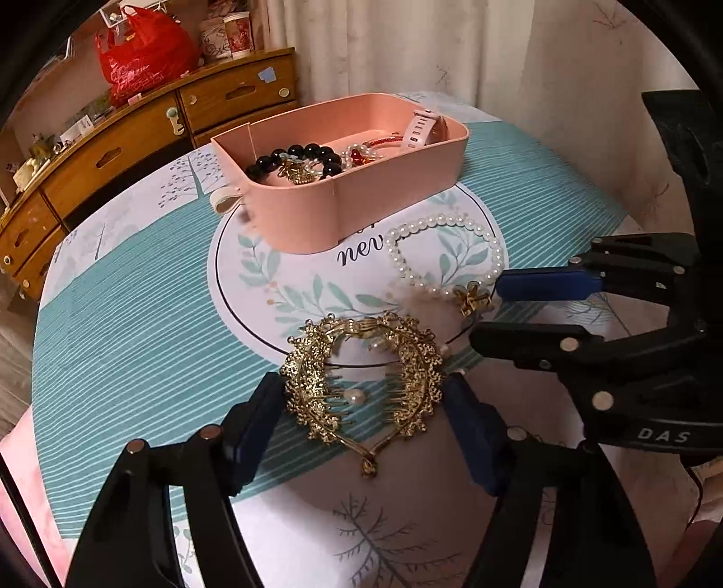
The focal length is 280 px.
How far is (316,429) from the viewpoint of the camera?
4.32 inches

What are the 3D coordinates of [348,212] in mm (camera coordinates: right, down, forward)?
(-7, -54, 155)

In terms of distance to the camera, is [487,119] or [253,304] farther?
[487,119]

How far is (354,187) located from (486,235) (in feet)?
0.317

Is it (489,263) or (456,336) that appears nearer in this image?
(456,336)

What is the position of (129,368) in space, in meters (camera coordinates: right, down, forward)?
(-0.141, 0.038, 0.123)

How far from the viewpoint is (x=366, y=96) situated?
0.220 m

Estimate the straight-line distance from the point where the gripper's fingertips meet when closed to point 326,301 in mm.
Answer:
44

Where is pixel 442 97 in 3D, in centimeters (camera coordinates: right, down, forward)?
(13.9, -35.3, 35.6)

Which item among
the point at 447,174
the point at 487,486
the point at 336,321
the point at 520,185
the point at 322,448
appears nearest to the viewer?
the point at 487,486

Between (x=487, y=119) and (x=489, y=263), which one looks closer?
(x=489, y=263)

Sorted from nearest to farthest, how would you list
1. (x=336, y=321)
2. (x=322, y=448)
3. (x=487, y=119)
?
(x=322, y=448)
(x=336, y=321)
(x=487, y=119)

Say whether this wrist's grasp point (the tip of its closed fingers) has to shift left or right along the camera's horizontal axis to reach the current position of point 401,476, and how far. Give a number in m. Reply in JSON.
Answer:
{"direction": "right", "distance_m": 0.018}

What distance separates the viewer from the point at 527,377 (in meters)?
0.123

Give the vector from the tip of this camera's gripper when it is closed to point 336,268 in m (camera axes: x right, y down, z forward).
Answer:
(-0.013, -0.057, 0.028)

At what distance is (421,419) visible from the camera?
0.114 meters

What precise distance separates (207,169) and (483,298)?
27.8 cm

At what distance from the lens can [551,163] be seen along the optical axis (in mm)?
252

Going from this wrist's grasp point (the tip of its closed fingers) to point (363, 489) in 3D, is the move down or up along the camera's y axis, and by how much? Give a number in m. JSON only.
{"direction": "down", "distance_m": 0.043}

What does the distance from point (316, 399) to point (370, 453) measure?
1.33 inches

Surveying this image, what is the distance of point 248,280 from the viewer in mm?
156

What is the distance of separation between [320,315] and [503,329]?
0.089 metres

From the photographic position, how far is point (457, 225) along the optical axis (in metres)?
0.177

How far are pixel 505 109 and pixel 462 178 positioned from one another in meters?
0.267

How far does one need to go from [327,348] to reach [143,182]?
1.058 feet

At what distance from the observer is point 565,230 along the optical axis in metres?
0.185

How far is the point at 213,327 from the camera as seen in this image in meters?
0.139
